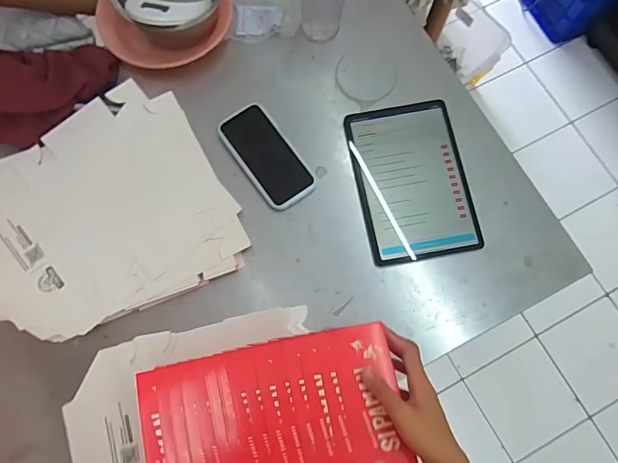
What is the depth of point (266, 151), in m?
0.637
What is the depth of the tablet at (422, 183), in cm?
63.4
